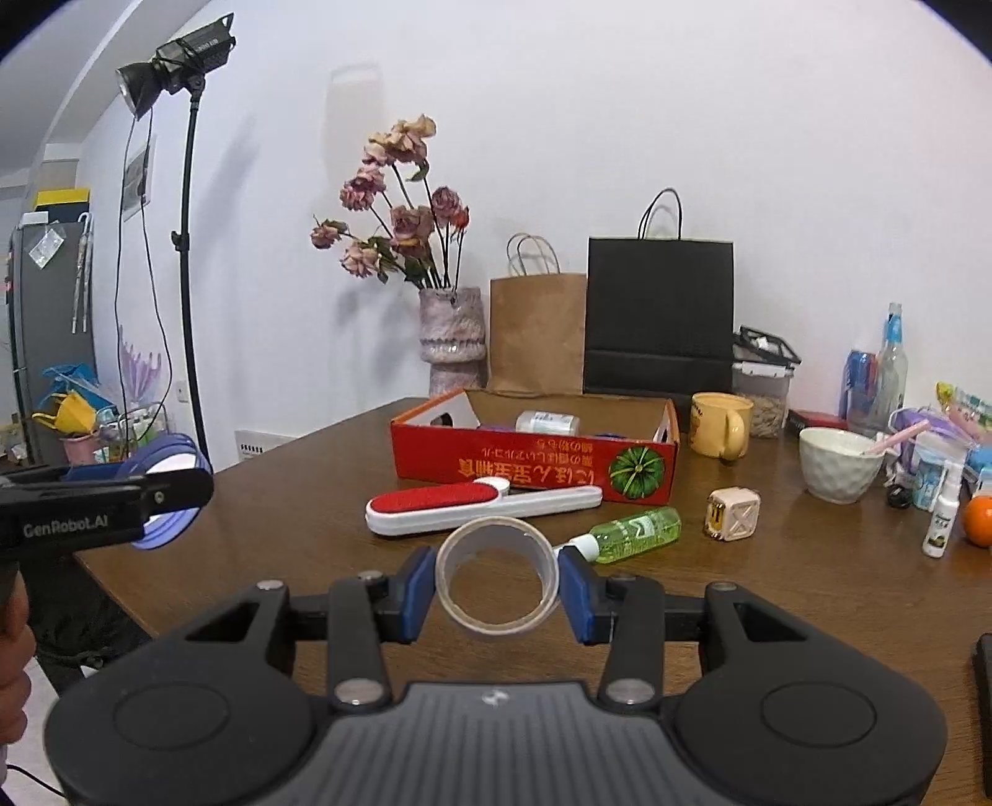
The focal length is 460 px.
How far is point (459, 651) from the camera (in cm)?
27.7
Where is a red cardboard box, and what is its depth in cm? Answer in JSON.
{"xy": [534, 465], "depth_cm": 50.0}
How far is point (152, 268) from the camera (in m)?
1.443
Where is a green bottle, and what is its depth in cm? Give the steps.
Pixel: (633, 534)
Endpoints: (616, 519), (628, 558)
Size in pixels = √((628 - 616)² + (558 - 519)²) = 41 px
Physical size ≈ 3.4 cm
Distance from the camera = focal length × physical size / size in pixels = 460 × 3.4 / 41 = 38.1 cm
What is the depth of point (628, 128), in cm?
71.5
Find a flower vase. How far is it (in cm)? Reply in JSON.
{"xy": [451, 335], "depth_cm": 86.6}
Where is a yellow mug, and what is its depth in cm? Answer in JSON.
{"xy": [720, 425], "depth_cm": 59.5}
